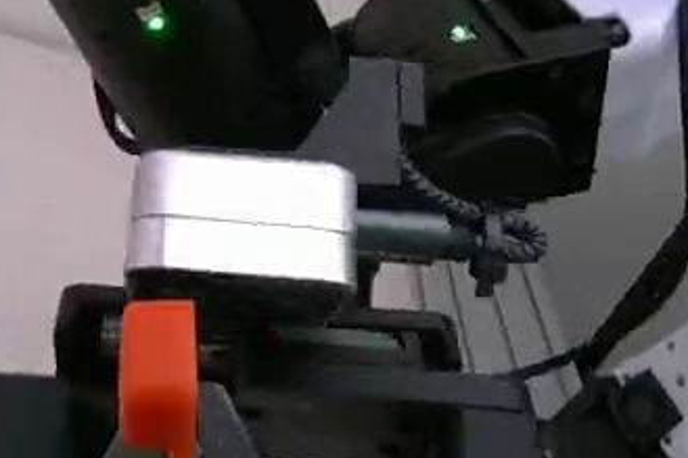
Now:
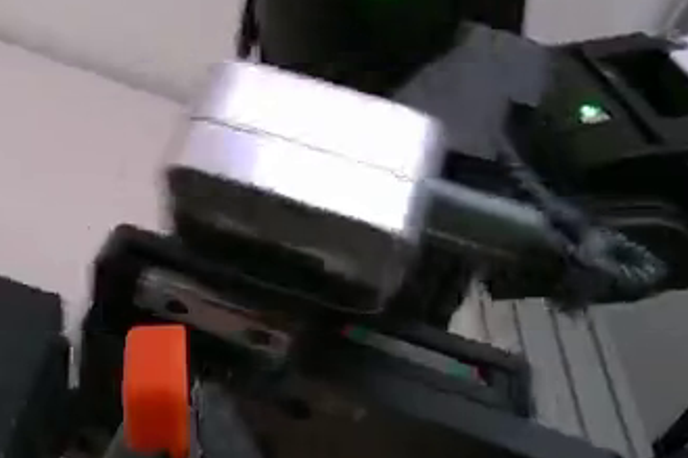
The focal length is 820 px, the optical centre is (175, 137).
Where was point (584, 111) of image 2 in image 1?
[454, 32]
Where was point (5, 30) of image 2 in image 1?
out of view
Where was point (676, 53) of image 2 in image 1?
out of view
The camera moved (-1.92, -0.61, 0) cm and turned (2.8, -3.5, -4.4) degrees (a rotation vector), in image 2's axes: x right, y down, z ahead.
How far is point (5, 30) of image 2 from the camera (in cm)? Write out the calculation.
Match in image 1: out of view, so can't triangulate
Depth: about 99.0 cm
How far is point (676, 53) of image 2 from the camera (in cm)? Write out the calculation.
Match in image 1: out of view, so can't triangulate
Depth: about 26.6 cm
